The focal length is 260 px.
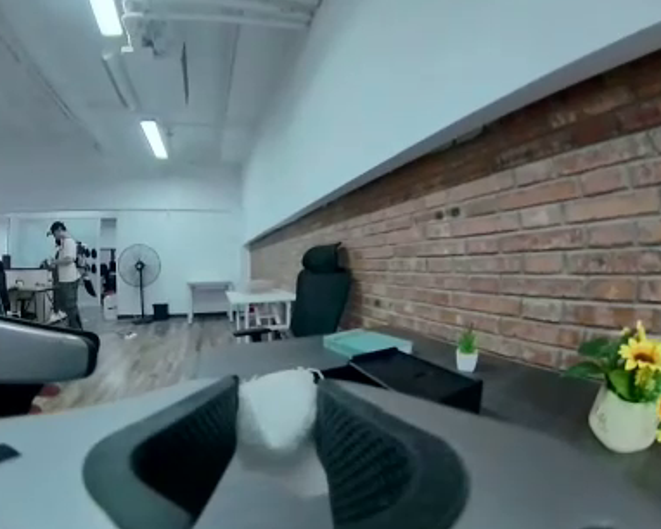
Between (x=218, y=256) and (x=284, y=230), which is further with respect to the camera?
(x=218, y=256)

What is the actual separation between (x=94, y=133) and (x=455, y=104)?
534.2 cm

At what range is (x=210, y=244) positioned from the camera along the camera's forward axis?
4.63 metres

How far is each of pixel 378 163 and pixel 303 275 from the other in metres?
0.92

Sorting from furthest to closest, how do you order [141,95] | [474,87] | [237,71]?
[237,71], [141,95], [474,87]

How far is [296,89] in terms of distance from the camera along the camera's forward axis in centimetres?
182.6

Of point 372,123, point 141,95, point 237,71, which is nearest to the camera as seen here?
point 372,123

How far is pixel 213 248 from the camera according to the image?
183.63 inches

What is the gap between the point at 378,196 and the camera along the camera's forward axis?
1264mm

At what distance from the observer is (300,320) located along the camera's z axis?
62.49 inches

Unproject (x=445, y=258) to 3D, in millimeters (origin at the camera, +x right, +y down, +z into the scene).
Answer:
(413, -19, 924)

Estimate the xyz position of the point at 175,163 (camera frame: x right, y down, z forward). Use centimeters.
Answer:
(-297.7, -199.0, 429.1)

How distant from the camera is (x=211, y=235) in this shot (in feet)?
15.25

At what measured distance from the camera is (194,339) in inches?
127.53

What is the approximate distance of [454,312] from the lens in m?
0.89

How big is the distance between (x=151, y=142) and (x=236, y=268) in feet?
9.06

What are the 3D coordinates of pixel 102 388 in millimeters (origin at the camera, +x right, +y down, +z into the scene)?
(-1905, 1124, 1625)

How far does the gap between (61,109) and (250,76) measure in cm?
295.4

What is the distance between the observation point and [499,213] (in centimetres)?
72.8

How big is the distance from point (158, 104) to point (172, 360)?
9.498 feet

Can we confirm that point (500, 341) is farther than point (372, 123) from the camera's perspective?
No

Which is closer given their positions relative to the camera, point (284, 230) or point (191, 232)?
point (284, 230)

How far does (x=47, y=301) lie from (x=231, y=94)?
436.4 centimetres
